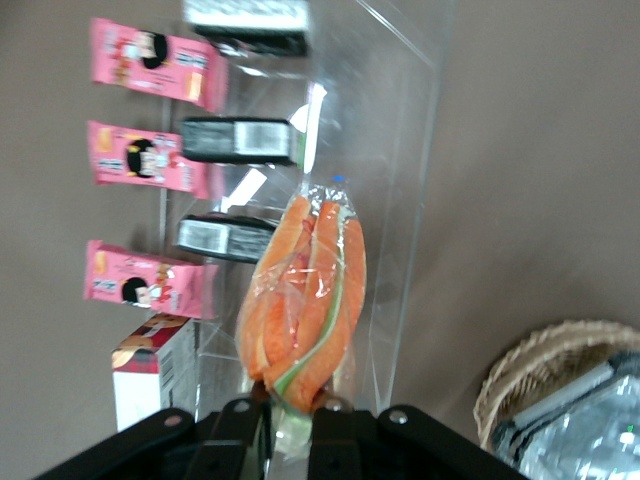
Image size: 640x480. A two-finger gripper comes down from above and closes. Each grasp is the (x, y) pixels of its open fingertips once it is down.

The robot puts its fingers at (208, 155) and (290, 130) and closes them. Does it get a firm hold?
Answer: No

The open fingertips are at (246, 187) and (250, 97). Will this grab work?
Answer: Yes

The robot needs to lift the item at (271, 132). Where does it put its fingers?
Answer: [[249, 179], [250, 106]]

